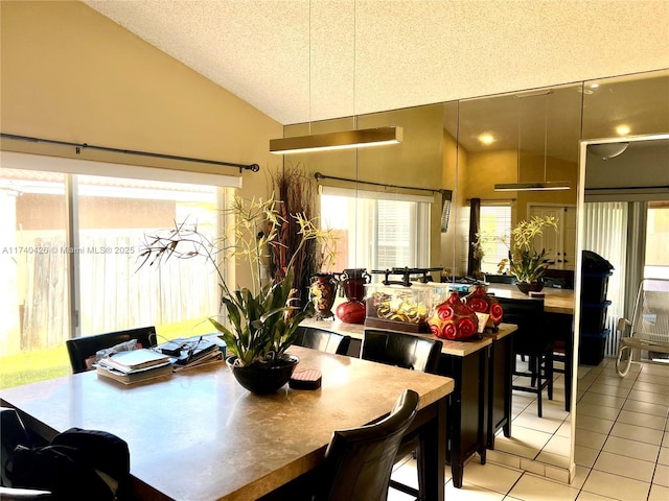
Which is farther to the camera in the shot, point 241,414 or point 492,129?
point 492,129

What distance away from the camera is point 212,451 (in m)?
1.37

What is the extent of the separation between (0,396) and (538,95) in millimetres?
3125

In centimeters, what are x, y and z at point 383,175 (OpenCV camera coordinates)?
(39, -60, 397)

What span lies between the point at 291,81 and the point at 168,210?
4.41ft

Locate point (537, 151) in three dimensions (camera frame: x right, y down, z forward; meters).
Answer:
(1.26, -0.61, 3.08)

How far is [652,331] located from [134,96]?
14.2 feet

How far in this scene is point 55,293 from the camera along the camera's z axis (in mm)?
3152

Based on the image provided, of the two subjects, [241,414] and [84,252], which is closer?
[241,414]

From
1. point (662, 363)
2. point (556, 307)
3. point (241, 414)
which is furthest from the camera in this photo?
point (662, 363)

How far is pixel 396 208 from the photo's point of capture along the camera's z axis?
12.9 feet

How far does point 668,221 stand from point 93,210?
4146 mm

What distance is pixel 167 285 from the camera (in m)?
3.81

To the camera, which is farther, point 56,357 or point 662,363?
point 662,363

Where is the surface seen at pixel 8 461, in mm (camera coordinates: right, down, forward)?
(-927, 602, 1412)

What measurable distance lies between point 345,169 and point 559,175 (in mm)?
1797

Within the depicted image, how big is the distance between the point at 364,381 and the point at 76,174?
2385 mm

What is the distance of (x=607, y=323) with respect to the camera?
13.4 ft

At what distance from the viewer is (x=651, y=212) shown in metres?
3.73

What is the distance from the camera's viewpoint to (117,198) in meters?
3.47

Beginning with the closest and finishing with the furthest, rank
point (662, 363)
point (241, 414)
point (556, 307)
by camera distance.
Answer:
point (241, 414) → point (556, 307) → point (662, 363)

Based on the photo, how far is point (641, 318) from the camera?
13.2 ft

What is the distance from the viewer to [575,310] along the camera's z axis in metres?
2.90
